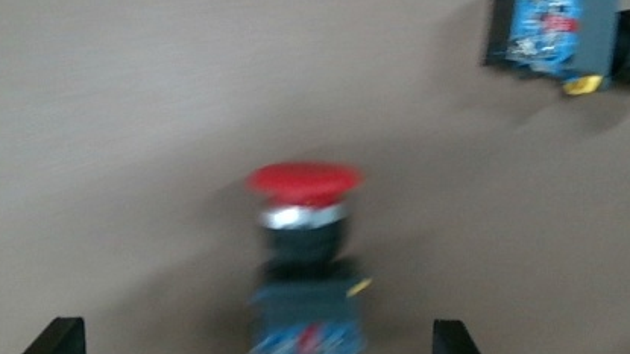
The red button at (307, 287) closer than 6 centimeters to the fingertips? yes
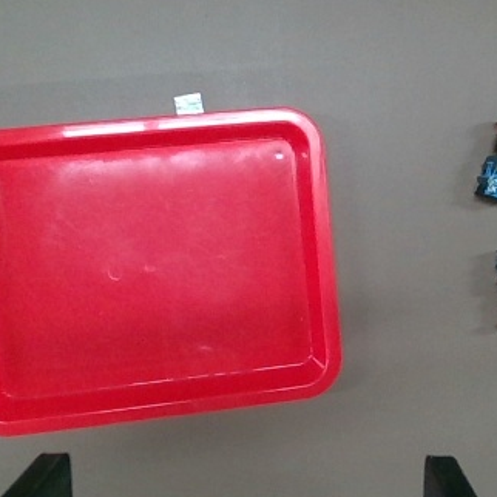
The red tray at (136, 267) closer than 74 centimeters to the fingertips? yes
